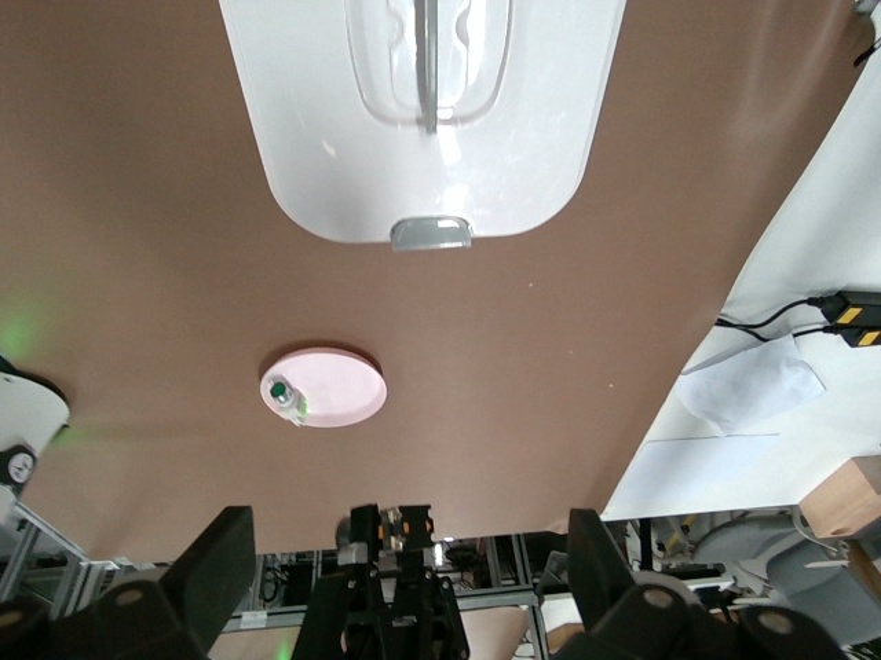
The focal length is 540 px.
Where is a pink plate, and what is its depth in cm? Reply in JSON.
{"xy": [336, 389], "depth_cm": 80.6}
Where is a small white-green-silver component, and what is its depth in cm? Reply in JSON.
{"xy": [287, 395], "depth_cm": 78.4}
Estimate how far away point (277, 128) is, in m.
0.356
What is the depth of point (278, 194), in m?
0.395
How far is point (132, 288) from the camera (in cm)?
62.9
